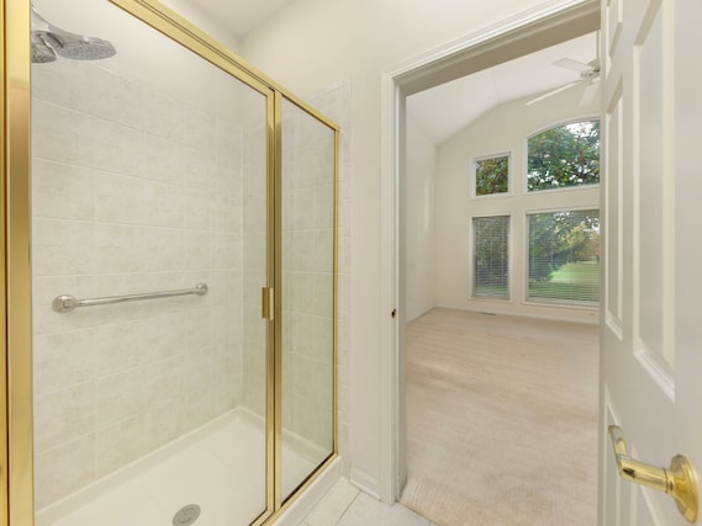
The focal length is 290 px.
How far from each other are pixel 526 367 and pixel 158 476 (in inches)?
130

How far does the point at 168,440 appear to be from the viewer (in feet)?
5.40

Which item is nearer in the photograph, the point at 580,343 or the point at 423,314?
the point at 580,343

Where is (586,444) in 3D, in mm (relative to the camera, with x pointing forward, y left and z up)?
(1921, -1490, -1154)

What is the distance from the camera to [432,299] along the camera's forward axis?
6.31m

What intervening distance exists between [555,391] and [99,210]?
3543 millimetres

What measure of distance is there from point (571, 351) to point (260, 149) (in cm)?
414

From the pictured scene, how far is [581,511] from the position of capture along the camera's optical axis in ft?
4.63

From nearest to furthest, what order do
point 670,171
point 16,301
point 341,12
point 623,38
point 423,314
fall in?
point 670,171
point 16,301
point 623,38
point 341,12
point 423,314

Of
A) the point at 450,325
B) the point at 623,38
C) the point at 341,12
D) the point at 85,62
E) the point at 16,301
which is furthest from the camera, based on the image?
the point at 450,325

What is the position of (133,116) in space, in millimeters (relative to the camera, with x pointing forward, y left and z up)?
(1492, 1163, 783)

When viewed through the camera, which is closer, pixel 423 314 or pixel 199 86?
pixel 199 86

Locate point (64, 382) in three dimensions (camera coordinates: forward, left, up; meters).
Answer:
(1.26, 1.31, -0.55)

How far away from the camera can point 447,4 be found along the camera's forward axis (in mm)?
1264

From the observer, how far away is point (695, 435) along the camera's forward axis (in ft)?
1.14

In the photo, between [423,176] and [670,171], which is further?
[423,176]

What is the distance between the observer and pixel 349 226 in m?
1.54

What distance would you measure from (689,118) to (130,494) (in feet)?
7.37

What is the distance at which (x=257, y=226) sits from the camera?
162 centimetres

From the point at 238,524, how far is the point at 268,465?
0.23 m

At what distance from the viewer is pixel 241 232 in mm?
1864

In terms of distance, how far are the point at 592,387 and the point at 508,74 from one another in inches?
168

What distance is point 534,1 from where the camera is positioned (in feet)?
3.60
